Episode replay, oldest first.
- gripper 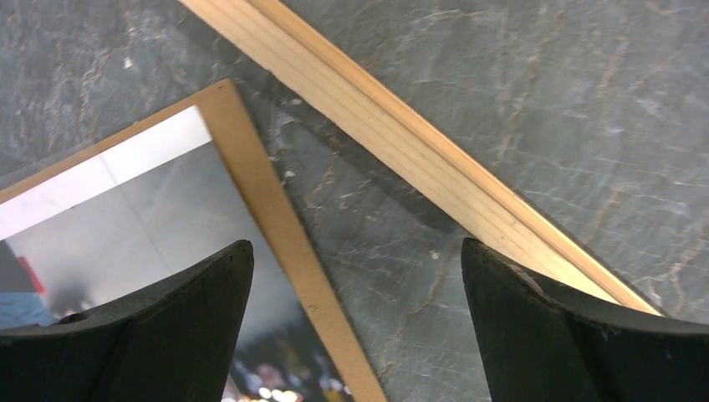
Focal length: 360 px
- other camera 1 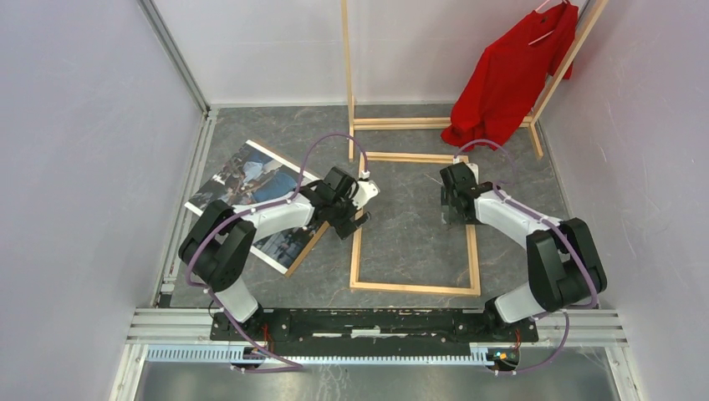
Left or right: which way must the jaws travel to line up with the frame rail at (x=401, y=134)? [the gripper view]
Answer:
right
